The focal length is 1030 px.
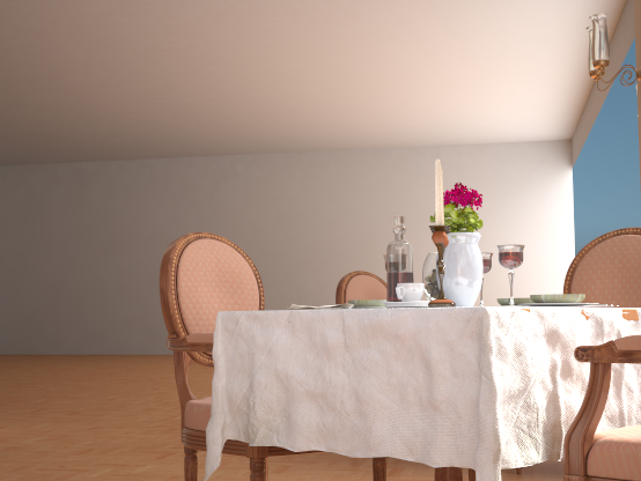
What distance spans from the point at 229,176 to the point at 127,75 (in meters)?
6.87

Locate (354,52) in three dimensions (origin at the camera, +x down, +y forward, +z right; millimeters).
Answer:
(-2351, 12906, 421)

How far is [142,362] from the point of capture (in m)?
16.5

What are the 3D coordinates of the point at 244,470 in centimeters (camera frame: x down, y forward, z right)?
(101, 450, -33)

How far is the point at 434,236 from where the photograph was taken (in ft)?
7.18

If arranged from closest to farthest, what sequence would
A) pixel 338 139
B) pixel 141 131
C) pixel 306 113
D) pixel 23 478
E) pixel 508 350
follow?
1. pixel 508 350
2. pixel 23 478
3. pixel 306 113
4. pixel 141 131
5. pixel 338 139

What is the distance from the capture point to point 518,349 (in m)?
2.00

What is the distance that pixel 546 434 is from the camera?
2.07 metres

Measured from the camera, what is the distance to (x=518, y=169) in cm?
1964

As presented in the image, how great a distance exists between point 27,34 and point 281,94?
14.6 ft

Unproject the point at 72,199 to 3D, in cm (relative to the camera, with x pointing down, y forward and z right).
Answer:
(-86, 2112, -518)

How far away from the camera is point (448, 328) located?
2.00 meters

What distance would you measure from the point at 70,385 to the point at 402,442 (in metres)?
8.97

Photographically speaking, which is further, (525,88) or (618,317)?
(525,88)

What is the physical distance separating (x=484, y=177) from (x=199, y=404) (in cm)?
1737

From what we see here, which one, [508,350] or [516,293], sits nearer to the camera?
[508,350]

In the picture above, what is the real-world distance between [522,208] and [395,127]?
10.7 ft

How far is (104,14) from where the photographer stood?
36.3 feet

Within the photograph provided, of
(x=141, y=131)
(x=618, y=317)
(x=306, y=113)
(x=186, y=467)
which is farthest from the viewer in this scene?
(x=141, y=131)

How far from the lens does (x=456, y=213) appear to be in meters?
2.39

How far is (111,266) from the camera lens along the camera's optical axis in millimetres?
20868

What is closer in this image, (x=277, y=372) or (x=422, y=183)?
(x=277, y=372)

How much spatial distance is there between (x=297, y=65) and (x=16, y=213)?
1009 centimetres
